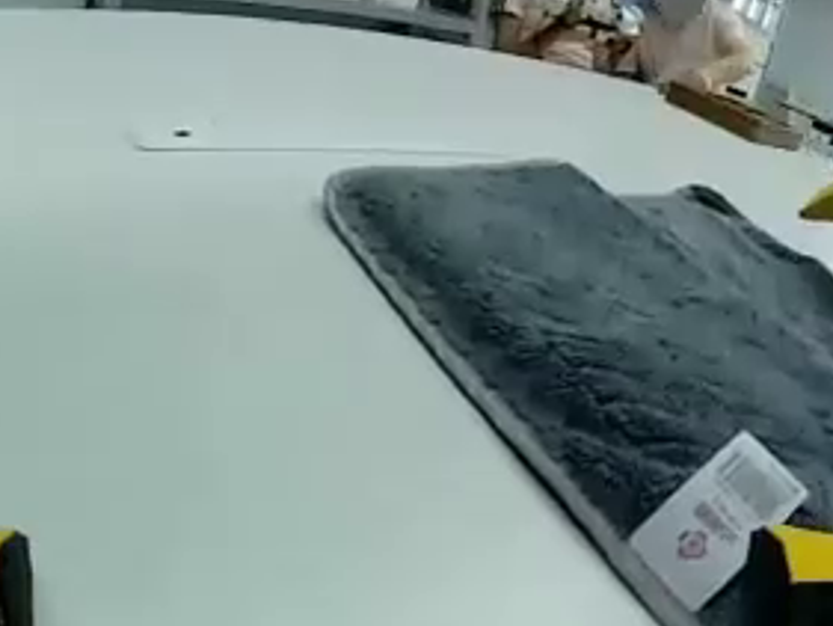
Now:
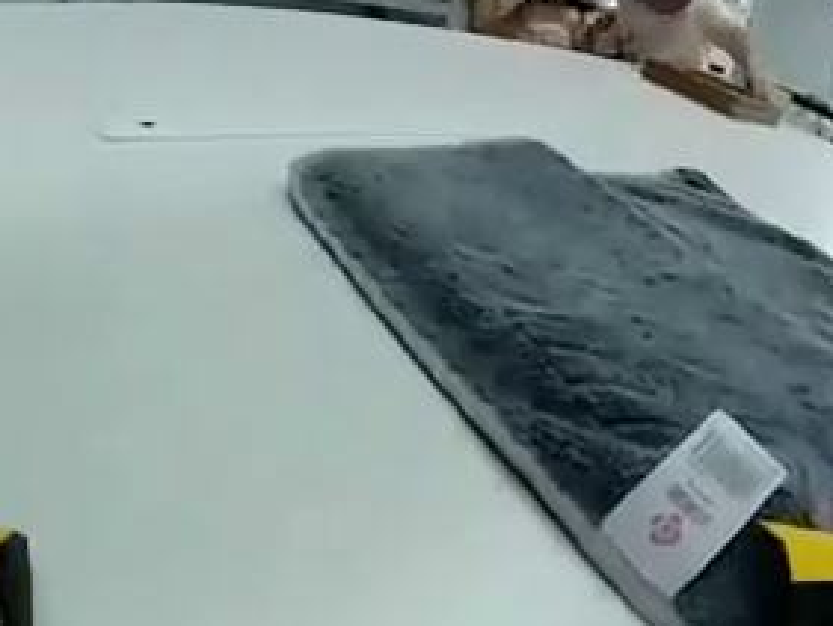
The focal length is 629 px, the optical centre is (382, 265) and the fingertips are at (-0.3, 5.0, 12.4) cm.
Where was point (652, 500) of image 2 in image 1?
[679, 517]
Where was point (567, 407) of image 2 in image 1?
[598, 425]
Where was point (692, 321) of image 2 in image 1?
[717, 345]
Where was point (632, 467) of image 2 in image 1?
[661, 484]
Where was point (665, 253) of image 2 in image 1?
[691, 277]
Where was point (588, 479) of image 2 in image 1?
[618, 495]
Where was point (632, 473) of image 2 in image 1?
[661, 490]
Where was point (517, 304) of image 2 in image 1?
[550, 324]
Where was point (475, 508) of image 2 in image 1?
[499, 520]
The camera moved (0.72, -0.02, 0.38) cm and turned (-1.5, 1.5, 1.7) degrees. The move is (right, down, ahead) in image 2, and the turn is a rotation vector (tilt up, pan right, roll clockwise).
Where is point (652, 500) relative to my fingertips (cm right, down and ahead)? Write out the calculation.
Same point in image 1: (679, 517)
Lens distortion: too large to triangulate
Depth: about 15.1 cm
Right of the camera: about 7.3 cm
Down from the camera: about 6.4 cm
From the fingertips = (right, down, depth) - fingertips = (7.3, 6.4, 15.1) - (-0.3, 5.0, 12.4) = (7.6, 1.4, 2.7) cm
Between the fingers? no
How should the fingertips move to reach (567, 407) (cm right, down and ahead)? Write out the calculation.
Same point in image 1: (598, 425)
Lens distortion: too large to triangulate
Depth: about 18.5 cm
Right of the camera: about 5.7 cm
Down from the camera: about 4.4 cm
From the fingertips = (right, down, depth) - fingertips = (5.7, 4.4, 18.5) - (-0.3, 5.0, 12.4) = (6.0, -0.6, 6.1) cm
Between the fingers? no
